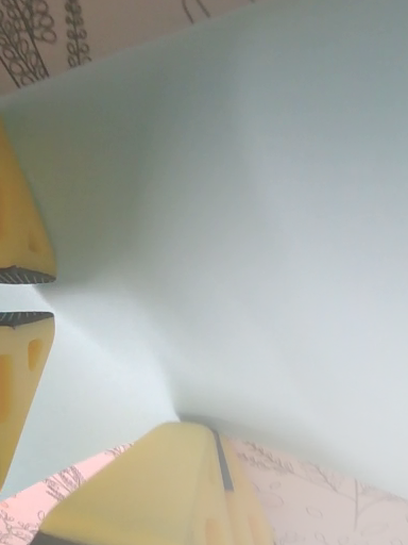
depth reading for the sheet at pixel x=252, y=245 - 7.3 cm
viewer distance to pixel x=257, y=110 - 6.1 cm
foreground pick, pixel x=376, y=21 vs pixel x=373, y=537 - pixel x=376, y=21
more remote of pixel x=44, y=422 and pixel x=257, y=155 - pixel x=44, y=422
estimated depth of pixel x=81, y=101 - 6.7 cm
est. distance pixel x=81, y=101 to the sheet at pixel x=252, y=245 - 3.7 cm
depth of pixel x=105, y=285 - 8.9 cm
